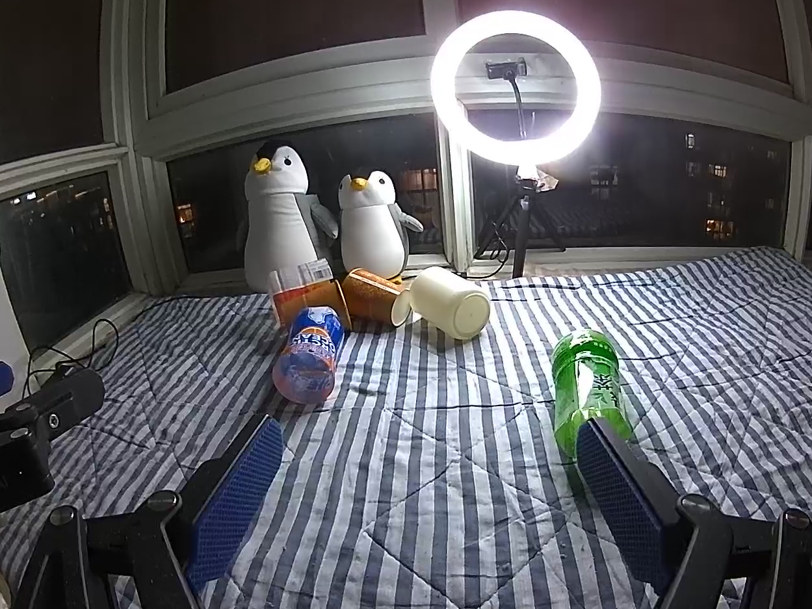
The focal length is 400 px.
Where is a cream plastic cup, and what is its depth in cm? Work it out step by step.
Location: (438, 295)
Opposite edges: (437, 327), (450, 271)
Size in the image = √((450 - 437)² + (327 - 271)²) = 57 px
Actual size ≈ 7.4 cm
Distance = focal length × actual size / size in the image = 400 × 7.4 / 57 = 51.9 cm
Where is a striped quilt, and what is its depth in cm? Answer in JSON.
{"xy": [424, 550], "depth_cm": 23.7}
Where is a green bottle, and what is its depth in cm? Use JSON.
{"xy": [586, 374], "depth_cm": 31.6}
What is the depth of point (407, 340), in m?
0.52
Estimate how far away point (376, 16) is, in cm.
60.4
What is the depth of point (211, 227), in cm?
83.7
